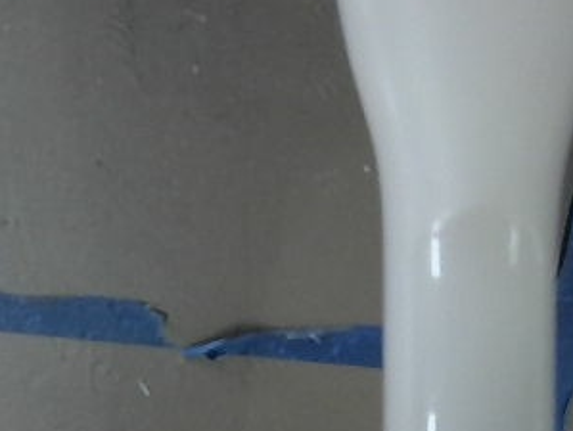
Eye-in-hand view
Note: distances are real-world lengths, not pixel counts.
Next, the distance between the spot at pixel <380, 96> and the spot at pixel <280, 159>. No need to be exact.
2 inches
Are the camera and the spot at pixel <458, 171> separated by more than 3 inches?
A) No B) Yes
B
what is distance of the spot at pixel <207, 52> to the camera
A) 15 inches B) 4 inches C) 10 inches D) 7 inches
D
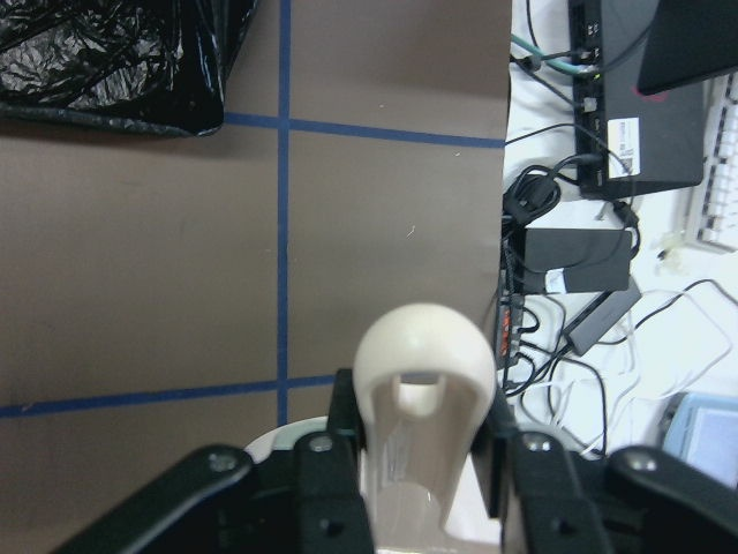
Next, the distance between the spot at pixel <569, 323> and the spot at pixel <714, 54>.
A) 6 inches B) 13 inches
B
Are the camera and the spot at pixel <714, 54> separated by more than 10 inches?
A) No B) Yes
B
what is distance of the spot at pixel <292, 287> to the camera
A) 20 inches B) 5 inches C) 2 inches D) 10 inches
A
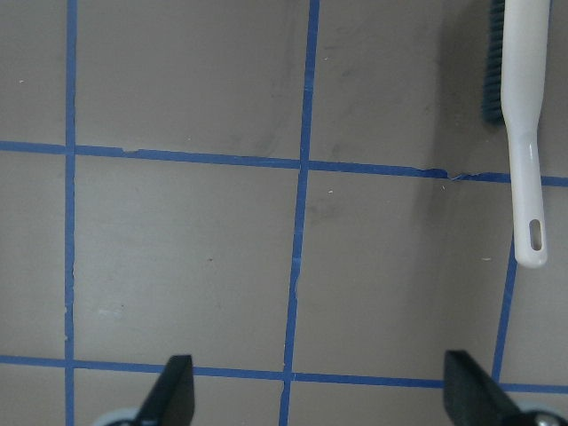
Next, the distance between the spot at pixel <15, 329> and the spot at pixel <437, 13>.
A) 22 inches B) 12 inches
A
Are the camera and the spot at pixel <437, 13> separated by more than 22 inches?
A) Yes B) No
B
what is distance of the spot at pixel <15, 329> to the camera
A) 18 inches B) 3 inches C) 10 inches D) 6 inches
A
